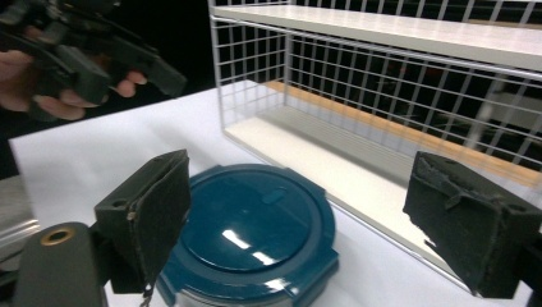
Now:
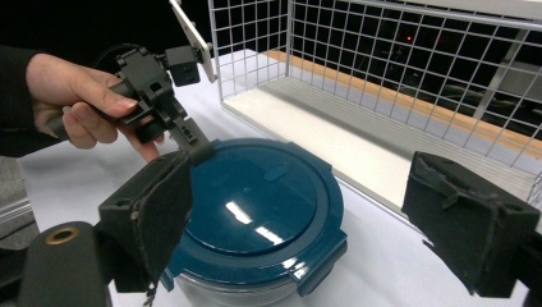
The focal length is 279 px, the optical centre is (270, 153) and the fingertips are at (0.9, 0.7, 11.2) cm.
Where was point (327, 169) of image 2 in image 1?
[322, 193]
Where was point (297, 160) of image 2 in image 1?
[293, 185]
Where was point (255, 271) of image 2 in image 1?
[251, 287]
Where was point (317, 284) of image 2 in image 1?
[311, 301]
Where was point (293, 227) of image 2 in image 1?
[287, 247]
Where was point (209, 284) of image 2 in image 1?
[209, 299]
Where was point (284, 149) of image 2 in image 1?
[280, 174]
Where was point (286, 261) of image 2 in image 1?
[281, 278]
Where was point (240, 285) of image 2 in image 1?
[239, 301]
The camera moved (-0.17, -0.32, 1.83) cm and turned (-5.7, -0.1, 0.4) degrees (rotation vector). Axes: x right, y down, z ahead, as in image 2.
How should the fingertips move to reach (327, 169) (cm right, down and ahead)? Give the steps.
Same point in image 1: (322, 193)
Lens distortion: small
With the camera's turn undone = (322, 193) rotated by (5.7, 0.1, -0.4) degrees = (322, 165)
Parallax in x = 322 − 327 = -5 px, too small to triangulate
Depth ≈ 23.9 cm
Right of the camera = (x − centre x) × depth / focal length = (327 − 270) × 23.9 / 279 = 4.9 cm
Down from the camera = (y − centre y) × depth / focal length = (169 − 153) × 23.9 / 279 = 1.4 cm
From the fingertips = (right, down, depth) − fingertips = (4.9, 1.4, 23.9) − (0.9, 0.7, 11.2) = (4.0, 0.7, 12.7) cm
Between the fingers? no
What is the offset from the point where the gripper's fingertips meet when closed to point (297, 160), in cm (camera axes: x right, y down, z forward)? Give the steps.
Same point in image 1: (293, 185)
Lens distortion: small
With the camera's turn undone = (293, 185) rotated by (5.7, 0.1, -0.4) degrees = (293, 157)
Parallax in x = 293 − 297 = -4 px, too small to triangulate
Depth ≈ 24.5 cm
Right of the camera = (x − centre x) × depth / focal length = (297 − 270) × 24.5 / 279 = 2.4 cm
Down from the camera = (y − centre y) × depth / focal length = (160 − 153) × 24.5 / 279 = 0.6 cm
From the fingertips = (right, down, depth) − fingertips = (2.4, 0.6, 24.5) − (0.9, 0.7, 11.2) = (1.5, -0.1, 13.3) cm
Between the fingers? no
